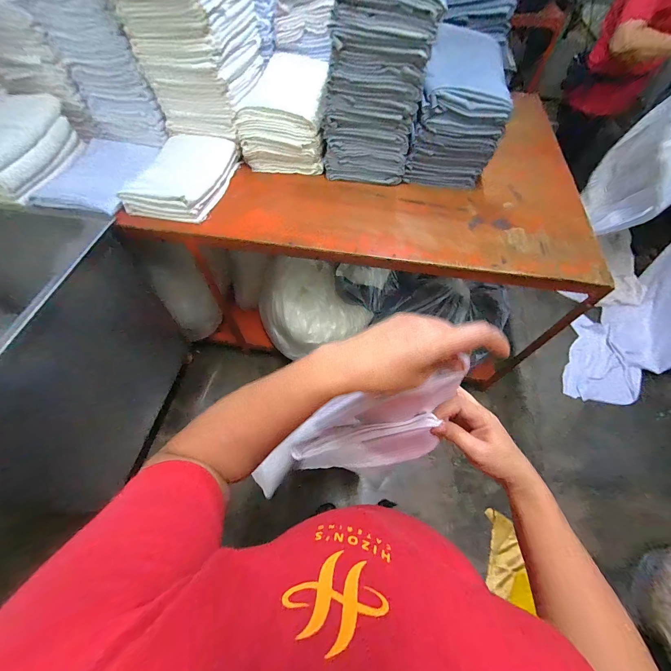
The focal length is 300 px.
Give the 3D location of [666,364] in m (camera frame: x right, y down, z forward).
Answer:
(1.686, 0.149, 1.511)

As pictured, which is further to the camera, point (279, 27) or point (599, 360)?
point (599, 360)

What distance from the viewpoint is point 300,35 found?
1058mm

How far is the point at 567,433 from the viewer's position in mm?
1416

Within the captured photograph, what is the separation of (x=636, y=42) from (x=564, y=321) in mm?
1270

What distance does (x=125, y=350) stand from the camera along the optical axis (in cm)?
120.3

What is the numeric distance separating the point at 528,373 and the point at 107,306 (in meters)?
1.904

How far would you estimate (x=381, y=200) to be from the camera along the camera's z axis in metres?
0.964

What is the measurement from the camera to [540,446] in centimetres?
136.9

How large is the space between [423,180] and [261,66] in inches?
29.57

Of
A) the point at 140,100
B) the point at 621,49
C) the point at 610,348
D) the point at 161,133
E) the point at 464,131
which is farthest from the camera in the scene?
the point at 610,348

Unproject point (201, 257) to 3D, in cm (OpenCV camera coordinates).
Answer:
(-59.2, -34.7, 131.0)

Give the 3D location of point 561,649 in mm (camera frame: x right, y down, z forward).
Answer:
(156, 216, 204)

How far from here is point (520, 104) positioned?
1.134m

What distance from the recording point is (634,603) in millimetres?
984

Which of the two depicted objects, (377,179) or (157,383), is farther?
(157,383)

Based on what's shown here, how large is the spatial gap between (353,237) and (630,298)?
6.554 feet

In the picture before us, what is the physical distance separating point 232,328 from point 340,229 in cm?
78.8

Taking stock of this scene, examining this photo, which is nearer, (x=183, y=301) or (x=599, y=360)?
(x=183, y=301)

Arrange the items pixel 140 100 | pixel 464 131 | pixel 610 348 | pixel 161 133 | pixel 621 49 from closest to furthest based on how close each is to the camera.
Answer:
pixel 464 131 < pixel 140 100 < pixel 161 133 < pixel 621 49 < pixel 610 348

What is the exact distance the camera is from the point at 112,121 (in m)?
1.040

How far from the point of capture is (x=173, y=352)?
1399 mm

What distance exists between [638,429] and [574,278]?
127.3 centimetres
